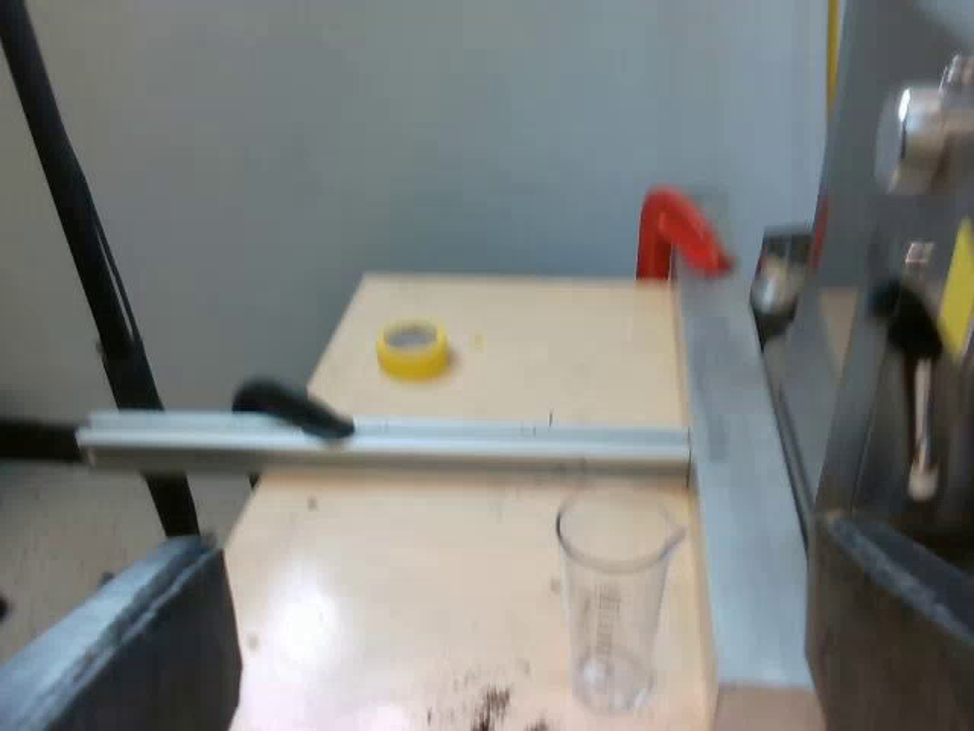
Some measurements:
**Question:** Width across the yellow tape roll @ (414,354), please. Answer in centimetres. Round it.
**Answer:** 5

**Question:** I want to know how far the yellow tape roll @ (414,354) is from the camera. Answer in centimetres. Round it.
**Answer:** 69

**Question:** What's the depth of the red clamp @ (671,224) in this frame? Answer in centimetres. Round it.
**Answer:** 77

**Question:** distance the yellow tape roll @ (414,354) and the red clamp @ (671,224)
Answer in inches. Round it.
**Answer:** 10

